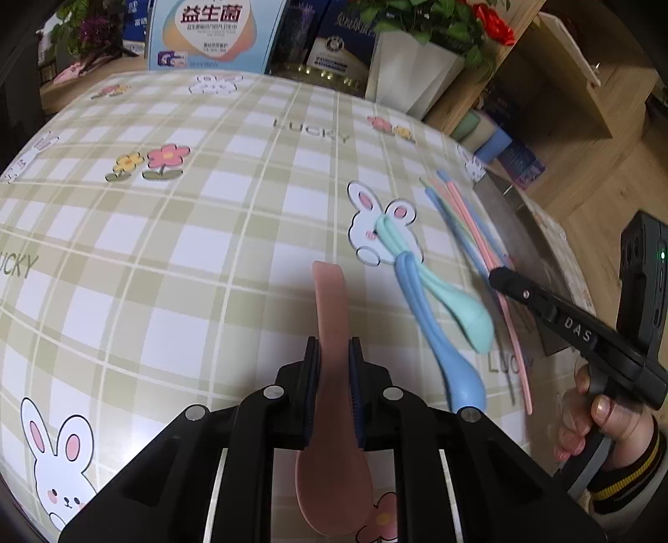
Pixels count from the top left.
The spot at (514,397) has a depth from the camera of 17.6 centimeters.
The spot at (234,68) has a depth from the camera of 34.7 centimeters.
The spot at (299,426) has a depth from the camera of 6.7 centimeters.
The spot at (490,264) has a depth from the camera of 25.3 centimeters.
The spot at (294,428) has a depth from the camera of 6.6 centimeters.
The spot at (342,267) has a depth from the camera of 17.9 centimeters.
